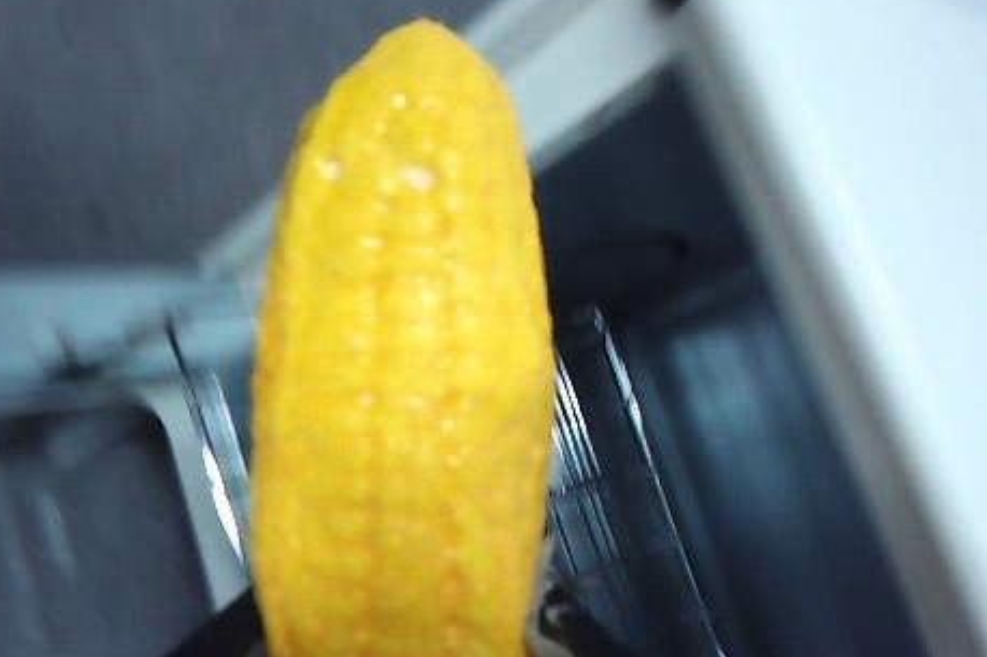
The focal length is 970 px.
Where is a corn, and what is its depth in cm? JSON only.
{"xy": [401, 421], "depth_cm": 9.6}
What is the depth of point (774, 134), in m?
0.166
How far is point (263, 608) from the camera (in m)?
0.107
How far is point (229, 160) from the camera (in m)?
0.346
